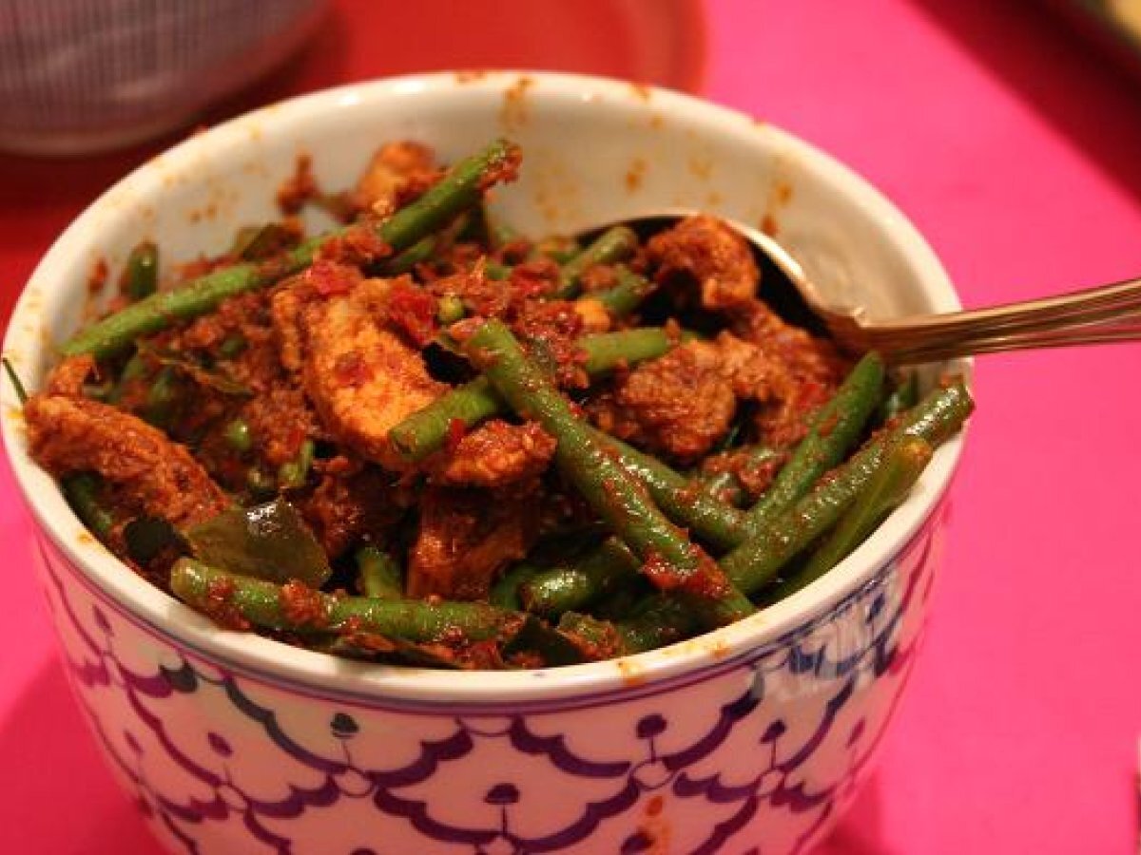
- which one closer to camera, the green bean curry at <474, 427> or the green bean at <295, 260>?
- The green bean curry, by the look of it.
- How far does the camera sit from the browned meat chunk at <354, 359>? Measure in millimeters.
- I'd say 311 mm.
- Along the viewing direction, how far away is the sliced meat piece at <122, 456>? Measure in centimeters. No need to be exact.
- That's 31 cm.
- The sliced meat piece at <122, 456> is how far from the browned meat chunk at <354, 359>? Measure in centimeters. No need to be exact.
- Best guess: 4 cm.
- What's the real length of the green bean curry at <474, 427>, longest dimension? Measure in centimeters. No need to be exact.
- About 13 cm.
